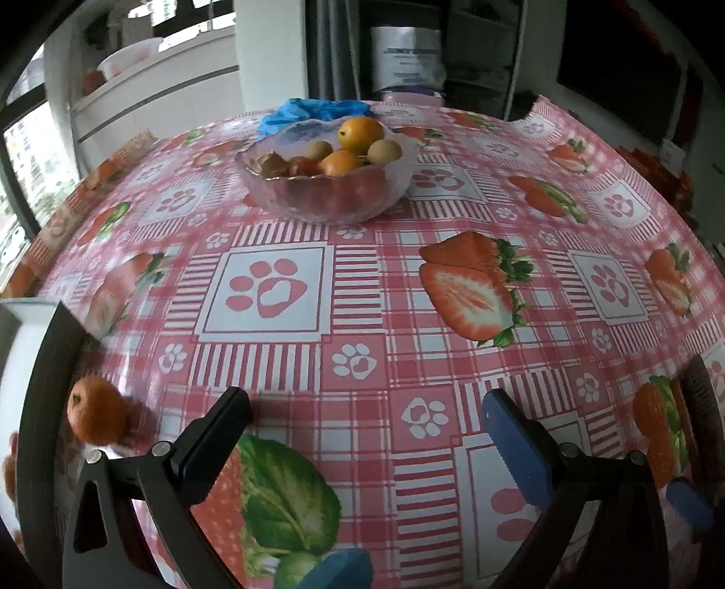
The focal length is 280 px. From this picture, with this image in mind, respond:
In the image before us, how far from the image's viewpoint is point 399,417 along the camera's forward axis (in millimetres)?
112

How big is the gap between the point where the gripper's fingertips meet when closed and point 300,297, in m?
0.058

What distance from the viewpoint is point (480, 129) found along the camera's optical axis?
13.86 inches

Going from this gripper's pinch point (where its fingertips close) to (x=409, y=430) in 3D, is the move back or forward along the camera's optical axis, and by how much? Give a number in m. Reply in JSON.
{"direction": "back", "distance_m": 0.022}

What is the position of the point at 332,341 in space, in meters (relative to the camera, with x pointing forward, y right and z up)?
(0.134, -0.016, -0.015)

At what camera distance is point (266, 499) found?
0.089 meters

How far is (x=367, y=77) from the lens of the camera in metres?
0.876

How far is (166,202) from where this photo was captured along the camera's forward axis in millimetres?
222

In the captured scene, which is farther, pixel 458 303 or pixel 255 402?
pixel 458 303

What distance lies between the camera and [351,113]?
32.1cm

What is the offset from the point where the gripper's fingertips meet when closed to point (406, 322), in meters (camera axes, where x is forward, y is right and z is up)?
(0.010, 0.021, 0.028)

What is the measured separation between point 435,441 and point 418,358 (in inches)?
1.57

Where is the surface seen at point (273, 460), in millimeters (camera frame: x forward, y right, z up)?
(99, -38, -62)

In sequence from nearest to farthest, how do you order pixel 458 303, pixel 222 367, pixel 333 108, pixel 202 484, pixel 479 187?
pixel 202 484
pixel 222 367
pixel 458 303
pixel 479 187
pixel 333 108

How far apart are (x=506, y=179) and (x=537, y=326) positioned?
0.187 metres

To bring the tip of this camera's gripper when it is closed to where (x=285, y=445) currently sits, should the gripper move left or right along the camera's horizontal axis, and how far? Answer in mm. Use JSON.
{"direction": "left", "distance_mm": 33}

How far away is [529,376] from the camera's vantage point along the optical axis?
0.121 metres

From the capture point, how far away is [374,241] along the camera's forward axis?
0.177 meters

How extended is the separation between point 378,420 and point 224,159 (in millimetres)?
335

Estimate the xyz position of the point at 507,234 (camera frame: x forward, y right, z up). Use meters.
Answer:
(0.187, 0.108, 0.058)

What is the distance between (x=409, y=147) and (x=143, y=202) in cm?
29.5

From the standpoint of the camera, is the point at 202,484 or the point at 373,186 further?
the point at 373,186

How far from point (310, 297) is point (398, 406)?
0.074 metres

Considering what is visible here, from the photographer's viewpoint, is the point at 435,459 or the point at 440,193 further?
the point at 440,193

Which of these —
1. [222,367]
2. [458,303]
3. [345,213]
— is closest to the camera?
[222,367]

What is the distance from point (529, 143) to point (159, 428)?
54.8 centimetres

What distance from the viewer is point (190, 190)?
23.2 cm
